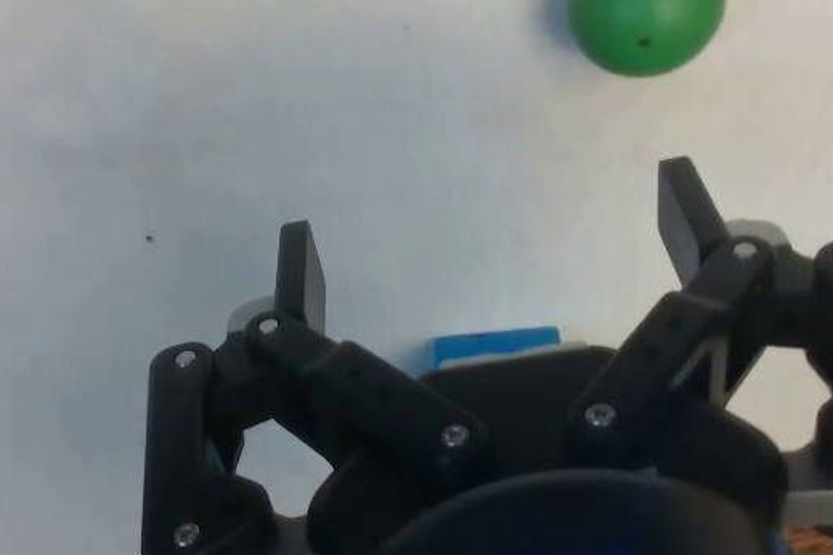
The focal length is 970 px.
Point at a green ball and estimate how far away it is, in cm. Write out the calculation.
Location: (647, 5)
Endpoints: (570, 10), (723, 10)
Span in pixels = 723 − 570 = 153 px
Real span ≈ 4.2 cm
Distance = focal length × real span / span in pixels = 970 × 4.2 / 153 = 26.6 cm
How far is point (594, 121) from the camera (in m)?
0.332
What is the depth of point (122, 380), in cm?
41.1
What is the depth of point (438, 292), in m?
0.378
